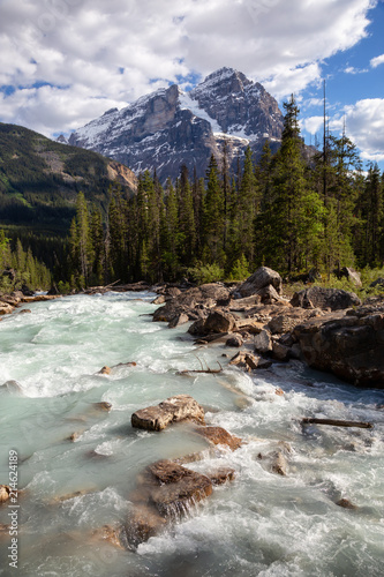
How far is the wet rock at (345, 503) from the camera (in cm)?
442.6
